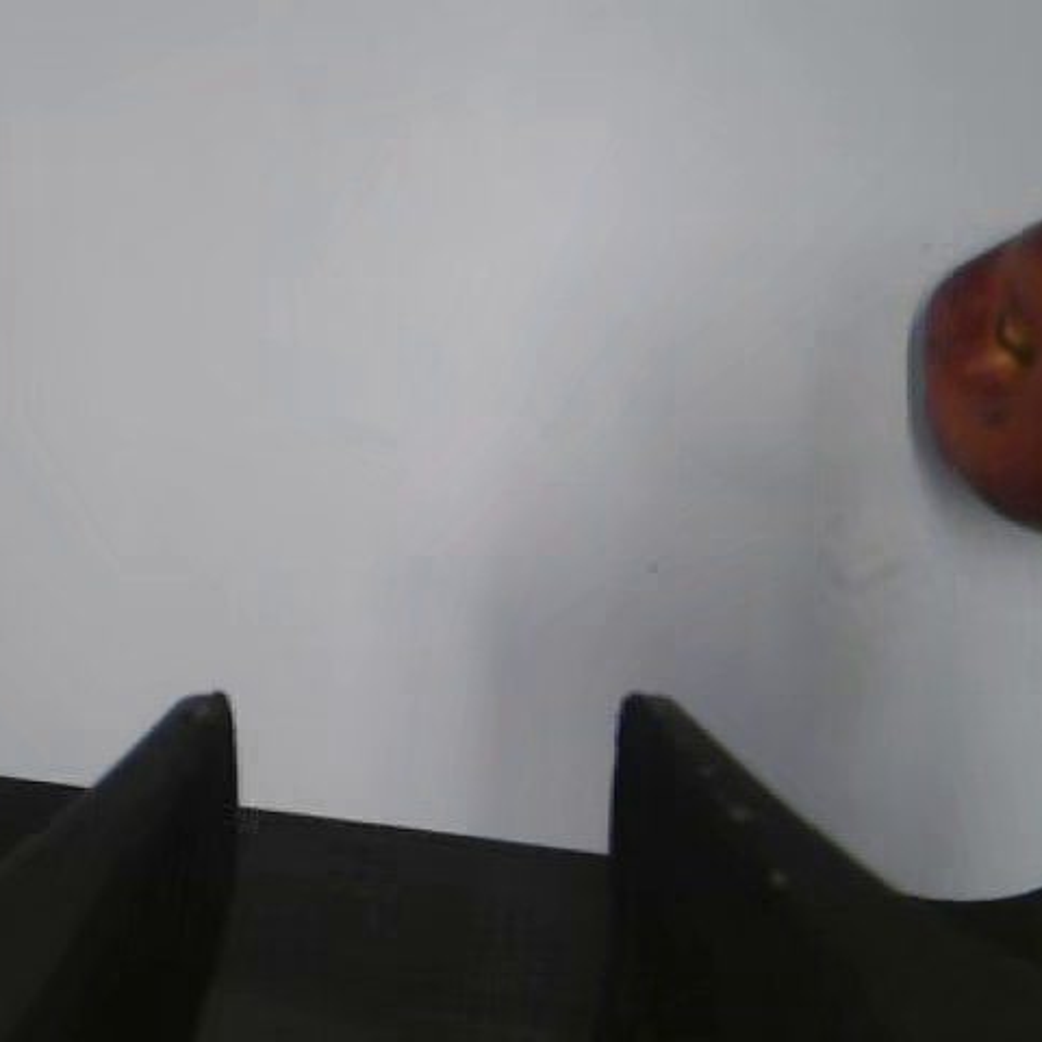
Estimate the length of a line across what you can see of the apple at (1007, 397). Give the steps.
Real size: about 6.0 cm
Endpoints: (1007, 242), (1007, 513)
Size in the image = 513 - 242 = 271 px
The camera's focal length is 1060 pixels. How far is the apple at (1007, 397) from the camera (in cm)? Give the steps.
Distance from the camera = focal length * real size / size in the image = 1060 * 6.0 / 271 = 23.5 cm
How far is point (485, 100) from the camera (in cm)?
30.0
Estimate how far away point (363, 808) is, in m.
0.320
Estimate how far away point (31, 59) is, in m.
0.330
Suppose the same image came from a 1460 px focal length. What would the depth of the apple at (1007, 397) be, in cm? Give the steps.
Distance from the camera = focal length * real size / size in the image = 1460 * 6.0 / 271 = 32.3 cm
